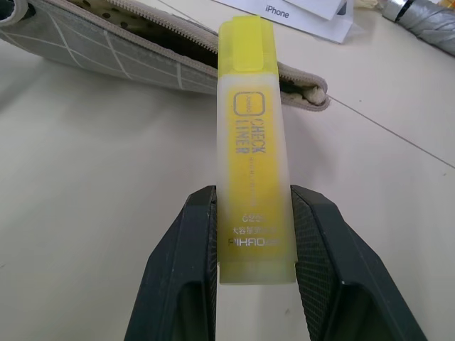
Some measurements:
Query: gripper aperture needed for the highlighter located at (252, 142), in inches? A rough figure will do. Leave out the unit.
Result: 1
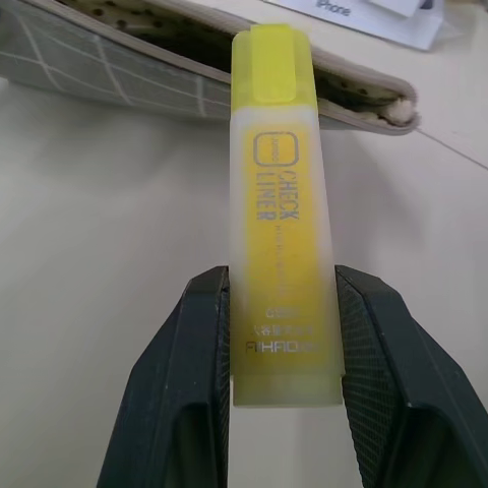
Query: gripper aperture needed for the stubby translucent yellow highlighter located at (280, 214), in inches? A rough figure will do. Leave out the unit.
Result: 1
